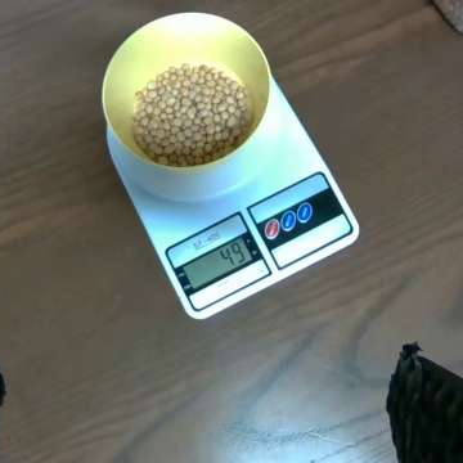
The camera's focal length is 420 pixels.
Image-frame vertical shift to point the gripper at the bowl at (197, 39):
Up
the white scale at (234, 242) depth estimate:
13.0 in
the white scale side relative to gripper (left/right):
Right
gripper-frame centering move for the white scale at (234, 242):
1.1 in right, 3.1 in down
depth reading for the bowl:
12.4 in
